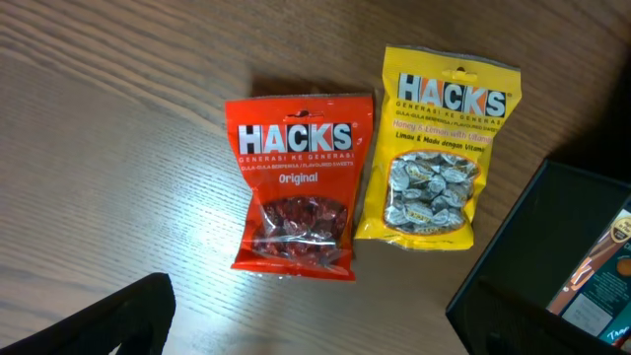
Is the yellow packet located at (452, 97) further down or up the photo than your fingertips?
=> up
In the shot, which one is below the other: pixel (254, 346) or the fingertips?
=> pixel (254, 346)
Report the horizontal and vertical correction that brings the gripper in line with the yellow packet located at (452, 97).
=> right by 107 mm and up by 18 mm
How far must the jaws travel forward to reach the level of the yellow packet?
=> 185 mm
